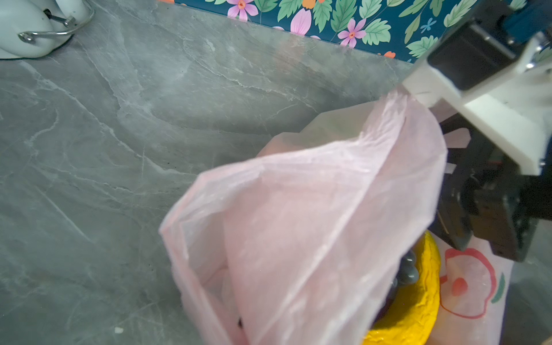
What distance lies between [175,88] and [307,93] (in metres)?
0.191

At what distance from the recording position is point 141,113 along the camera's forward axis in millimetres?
215

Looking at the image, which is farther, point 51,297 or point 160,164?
point 160,164

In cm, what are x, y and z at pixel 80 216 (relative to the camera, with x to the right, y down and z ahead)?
(-15.5, 3.3, 16.2)

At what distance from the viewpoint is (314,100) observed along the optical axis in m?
0.306

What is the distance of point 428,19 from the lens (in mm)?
415

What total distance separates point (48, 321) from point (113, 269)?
0.044 meters

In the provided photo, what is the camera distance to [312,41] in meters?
0.375

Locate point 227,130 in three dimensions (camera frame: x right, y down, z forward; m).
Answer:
(-0.047, -0.051, 0.237)

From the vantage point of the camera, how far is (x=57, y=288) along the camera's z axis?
0.140 meters

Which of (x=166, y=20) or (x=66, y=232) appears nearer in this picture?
(x=66, y=232)

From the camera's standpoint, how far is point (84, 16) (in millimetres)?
220

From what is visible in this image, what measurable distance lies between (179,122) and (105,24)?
6.75 inches

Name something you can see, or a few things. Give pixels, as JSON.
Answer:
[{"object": "film", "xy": [313, 209]}, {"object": "yellow banana", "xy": [418, 298]}, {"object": "white alarm clock", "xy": [26, 26]}]

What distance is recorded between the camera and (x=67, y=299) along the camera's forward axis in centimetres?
14.0

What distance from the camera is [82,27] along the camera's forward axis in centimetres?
23.7

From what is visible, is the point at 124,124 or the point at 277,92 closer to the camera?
the point at 124,124

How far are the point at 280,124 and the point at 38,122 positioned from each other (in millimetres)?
251
